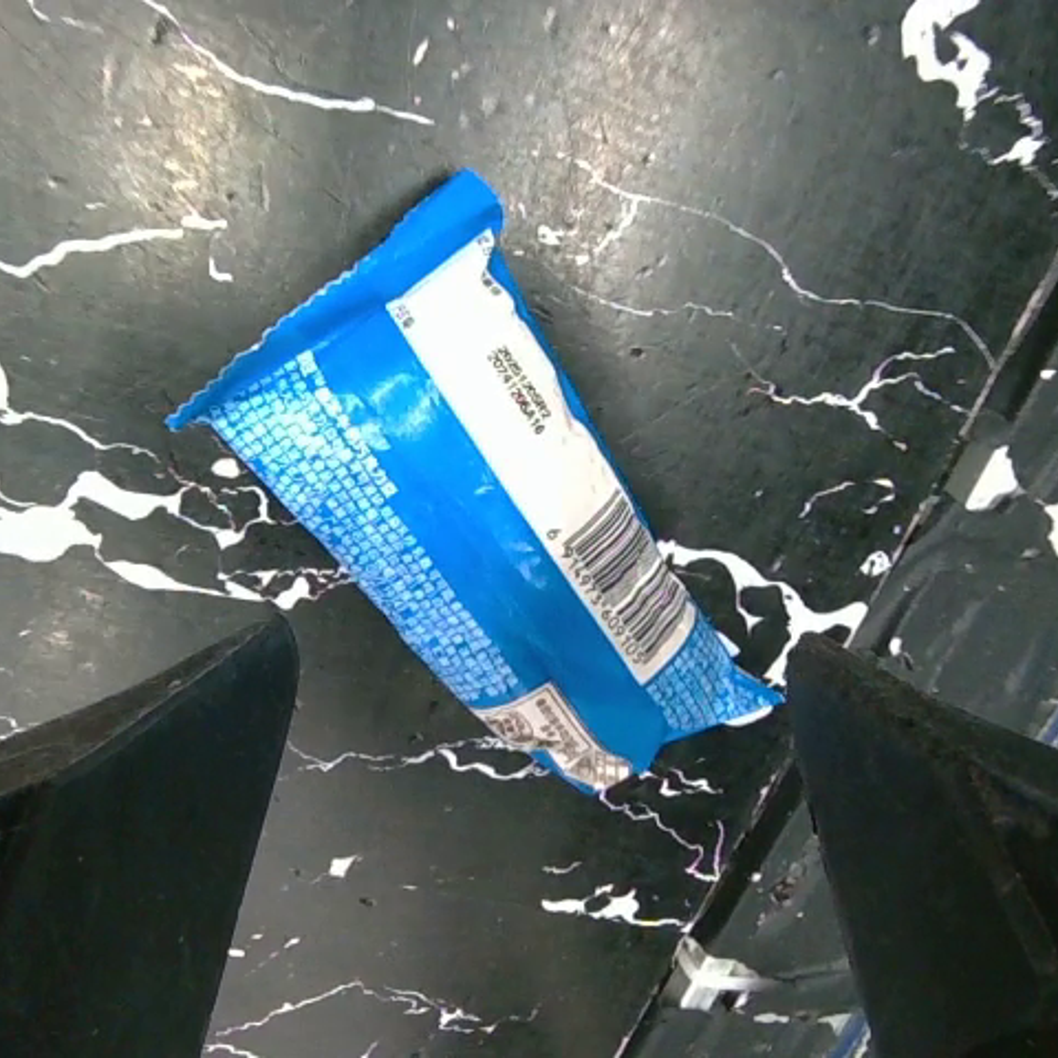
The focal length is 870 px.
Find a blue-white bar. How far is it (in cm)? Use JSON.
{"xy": [474, 497], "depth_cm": 14.6}
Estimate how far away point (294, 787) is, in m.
0.189
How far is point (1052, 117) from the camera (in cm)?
16.7
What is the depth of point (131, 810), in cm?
9.1
